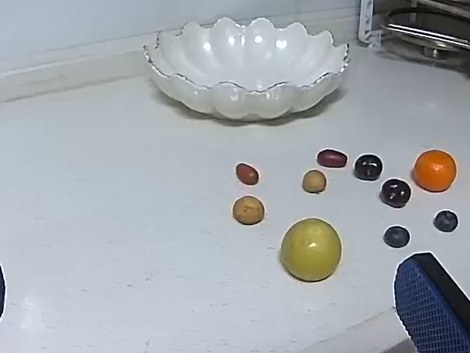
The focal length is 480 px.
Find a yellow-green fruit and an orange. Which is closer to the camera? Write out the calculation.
Yellow-green fruit: pixel (311, 249), depth ≈ 33.8 cm
Orange: pixel (434, 170), depth ≈ 43.0 cm
Comparison: 33.8 < 43.0
Answer: yellow-green fruit
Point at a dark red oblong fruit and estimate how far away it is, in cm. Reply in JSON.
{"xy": [333, 158], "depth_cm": 49.0}
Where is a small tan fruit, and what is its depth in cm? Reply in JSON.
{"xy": [249, 211], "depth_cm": 41.0}
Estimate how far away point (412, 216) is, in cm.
41.1
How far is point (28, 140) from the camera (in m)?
0.572
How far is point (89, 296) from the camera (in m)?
0.344
